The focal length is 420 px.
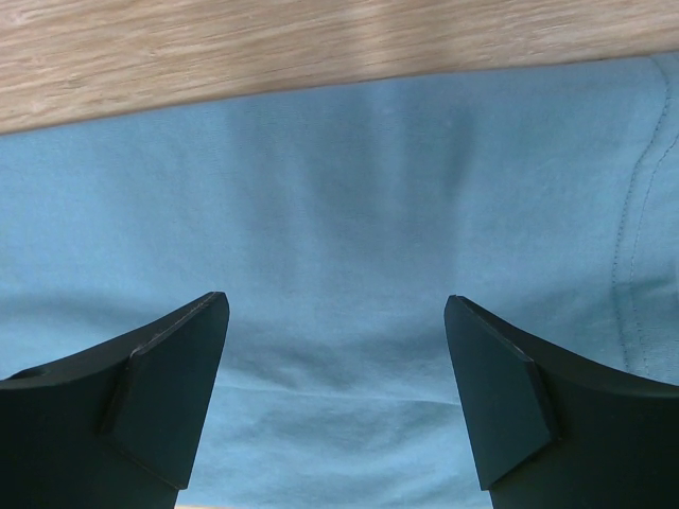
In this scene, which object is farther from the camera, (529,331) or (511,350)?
(529,331)

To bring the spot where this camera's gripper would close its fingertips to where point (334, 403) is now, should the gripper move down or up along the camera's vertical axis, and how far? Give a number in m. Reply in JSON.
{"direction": "down", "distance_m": 0.065}

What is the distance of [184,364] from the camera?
11.1 cm

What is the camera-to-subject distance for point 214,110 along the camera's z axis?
0.587 ft

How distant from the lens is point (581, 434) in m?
0.066

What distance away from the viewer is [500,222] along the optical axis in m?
0.178

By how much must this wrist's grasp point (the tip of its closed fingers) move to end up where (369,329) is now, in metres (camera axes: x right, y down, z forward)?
(0.017, 0.020, 0.059)

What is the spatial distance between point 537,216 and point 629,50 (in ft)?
0.218

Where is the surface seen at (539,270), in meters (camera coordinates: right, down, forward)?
(0.088, 0.007, 0.183)

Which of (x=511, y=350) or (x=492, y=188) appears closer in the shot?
(x=511, y=350)

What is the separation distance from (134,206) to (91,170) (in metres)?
0.026

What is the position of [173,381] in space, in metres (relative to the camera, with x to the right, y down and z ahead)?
(-0.042, 0.032, 0.104)

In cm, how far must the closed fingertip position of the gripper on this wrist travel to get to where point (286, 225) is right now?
5.9

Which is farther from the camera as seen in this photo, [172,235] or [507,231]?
[172,235]

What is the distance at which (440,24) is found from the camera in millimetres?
154

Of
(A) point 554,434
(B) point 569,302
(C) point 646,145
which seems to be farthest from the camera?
(B) point 569,302

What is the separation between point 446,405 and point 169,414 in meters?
0.157

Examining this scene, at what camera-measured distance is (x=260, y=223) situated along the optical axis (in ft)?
0.641

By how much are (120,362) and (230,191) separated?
121 millimetres

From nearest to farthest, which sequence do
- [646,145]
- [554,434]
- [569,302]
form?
1. [554,434]
2. [646,145]
3. [569,302]

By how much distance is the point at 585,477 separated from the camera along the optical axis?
0.067 meters

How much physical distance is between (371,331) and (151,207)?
0.124 metres

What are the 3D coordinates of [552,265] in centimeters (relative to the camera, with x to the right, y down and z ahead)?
(9.2, 0.5, 18.1)

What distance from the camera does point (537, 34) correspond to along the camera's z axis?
0.150m

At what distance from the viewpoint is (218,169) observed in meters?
0.189

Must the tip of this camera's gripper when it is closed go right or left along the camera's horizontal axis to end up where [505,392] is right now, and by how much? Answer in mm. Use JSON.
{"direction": "right", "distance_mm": 41}

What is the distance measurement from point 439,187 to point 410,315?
6.4 cm
